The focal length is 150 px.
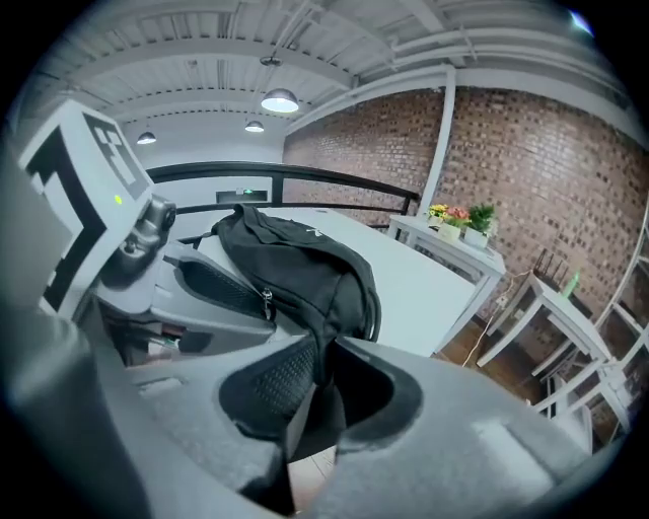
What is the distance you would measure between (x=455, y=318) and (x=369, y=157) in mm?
2454

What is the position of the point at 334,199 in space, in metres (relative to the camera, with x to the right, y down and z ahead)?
(0.168, -1.215, 2.894)

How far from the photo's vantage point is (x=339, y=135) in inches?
93.62

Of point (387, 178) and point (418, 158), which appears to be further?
point (387, 178)

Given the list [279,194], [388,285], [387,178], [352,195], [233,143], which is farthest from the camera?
[233,143]

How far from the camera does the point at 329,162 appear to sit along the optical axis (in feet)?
9.145

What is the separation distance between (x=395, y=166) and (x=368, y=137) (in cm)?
72.3

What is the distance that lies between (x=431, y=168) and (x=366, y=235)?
4.719 ft

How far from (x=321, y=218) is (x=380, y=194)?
1.730 meters

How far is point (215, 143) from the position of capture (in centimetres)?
338.9

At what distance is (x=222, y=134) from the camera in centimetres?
333.0

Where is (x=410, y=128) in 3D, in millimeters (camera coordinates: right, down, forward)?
(1024, -1608, 1369)

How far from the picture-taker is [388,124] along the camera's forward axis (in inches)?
61.78

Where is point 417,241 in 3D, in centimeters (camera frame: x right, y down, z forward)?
(64.1, -13.3, 97.4)

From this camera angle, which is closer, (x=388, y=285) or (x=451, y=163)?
(x=388, y=285)

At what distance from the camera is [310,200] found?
3643 millimetres

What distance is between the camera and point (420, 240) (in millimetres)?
948

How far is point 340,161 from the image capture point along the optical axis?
2.525 metres

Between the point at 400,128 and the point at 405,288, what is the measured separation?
2.250 meters

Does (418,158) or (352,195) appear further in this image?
(352,195)

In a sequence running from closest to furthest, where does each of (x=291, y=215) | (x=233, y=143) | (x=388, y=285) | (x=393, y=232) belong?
(x=388, y=285), (x=291, y=215), (x=393, y=232), (x=233, y=143)

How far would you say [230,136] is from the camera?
3.491 metres

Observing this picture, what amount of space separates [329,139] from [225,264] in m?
3.424
